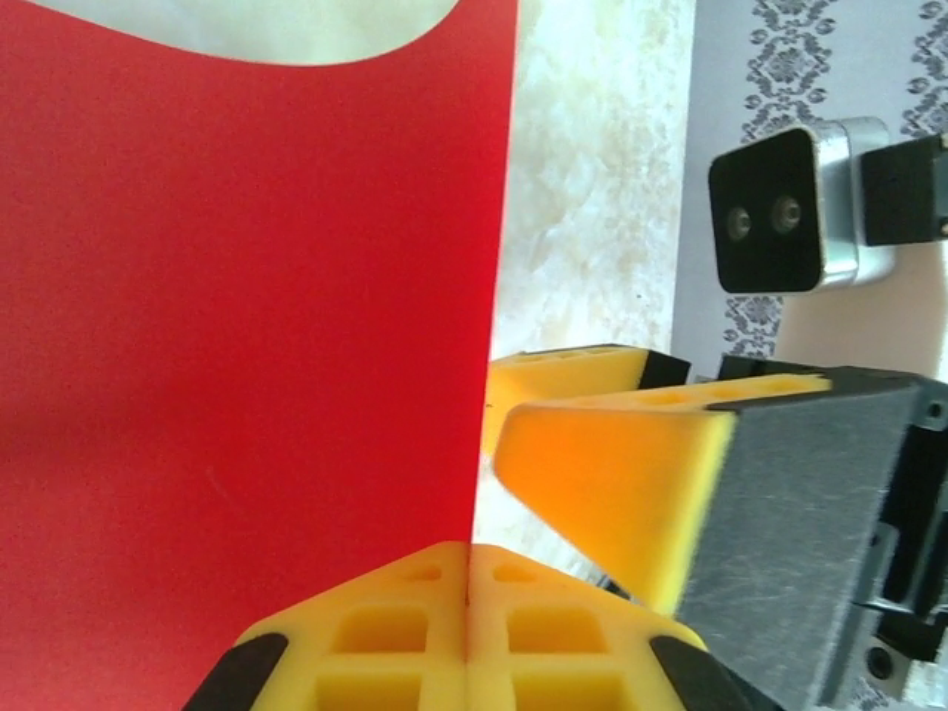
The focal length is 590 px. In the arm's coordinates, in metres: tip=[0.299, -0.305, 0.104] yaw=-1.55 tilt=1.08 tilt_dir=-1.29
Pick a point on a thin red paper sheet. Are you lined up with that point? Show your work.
Thin red paper sheet: pixel (248, 262)
Spot straight below the gripper: (148, 465)
Offset right in the image ≈ 0.030 m
Offset up in the image ≈ 0.045 m
Image right, in the arm's axes = (cos(yaw), sin(yaw)) = (cos(-1.55), sin(-1.55)) = (0.021, -1.000)
Image up, in the arm's axes = (-sin(yaw), cos(yaw)) = (1.000, 0.021)
Move = offset right × image right + offset up × image up = 0.030 × (0.021, -1.000) + 0.045 × (1.000, 0.021) = (0.046, -0.029) m
Target = tip + move = (0.299, -0.305) + (0.046, -0.029) = (0.345, -0.334) m
Distance to move = √(0.046² + (-0.029)²) = 0.054 m
Lined up (within 0.02 m)? 0.054 ≥ 0.02, so no
